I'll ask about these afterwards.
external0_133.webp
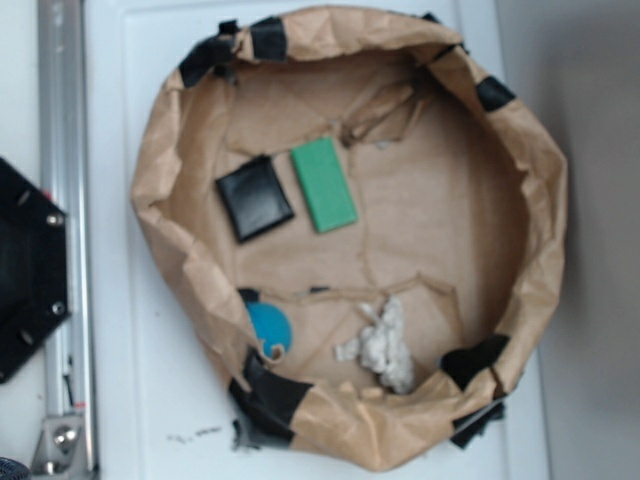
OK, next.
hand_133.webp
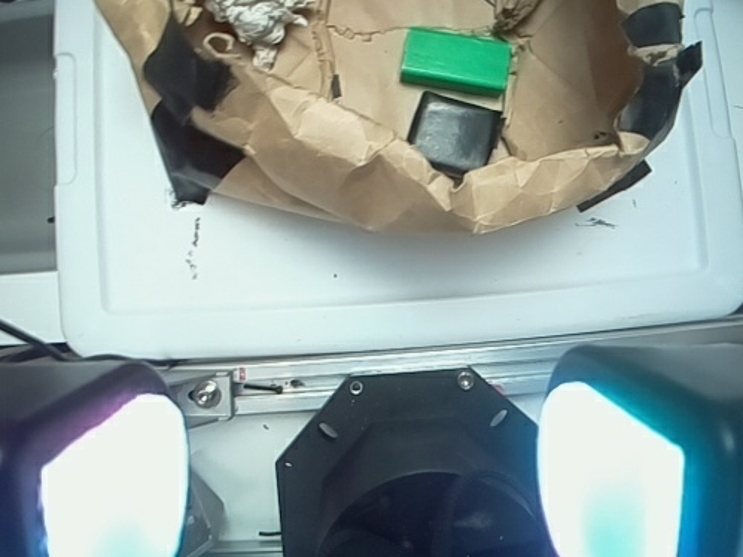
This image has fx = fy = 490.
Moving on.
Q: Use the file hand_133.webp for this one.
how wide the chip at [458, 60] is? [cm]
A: 3
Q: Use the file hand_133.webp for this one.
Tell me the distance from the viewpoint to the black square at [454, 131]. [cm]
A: 28
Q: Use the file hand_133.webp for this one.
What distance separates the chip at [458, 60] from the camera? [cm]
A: 28
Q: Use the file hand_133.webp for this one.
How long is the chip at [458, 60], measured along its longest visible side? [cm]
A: 6
